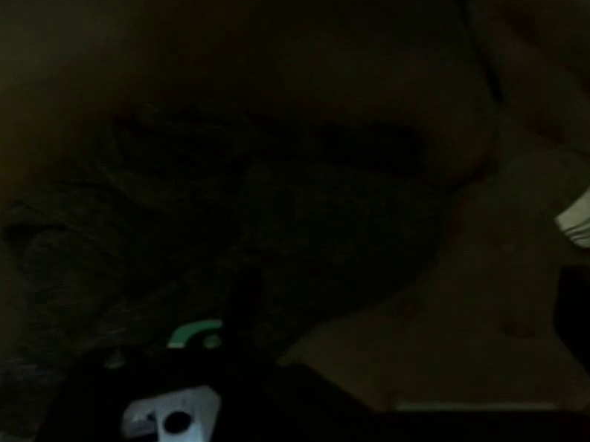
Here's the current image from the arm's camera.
Prompt: How far away does point <18, 353> sit from the point where this was shot?
Response: 69.2 cm

Prompt: Need depth of point <42, 229> from the camera.
Response: 63.2 cm

Prompt: Are the camera and point <318, 344> separated by more than 160 cm?
Response: No

Prompt: Quick one: depth of point <571, 199>?
Response: 65.8 cm

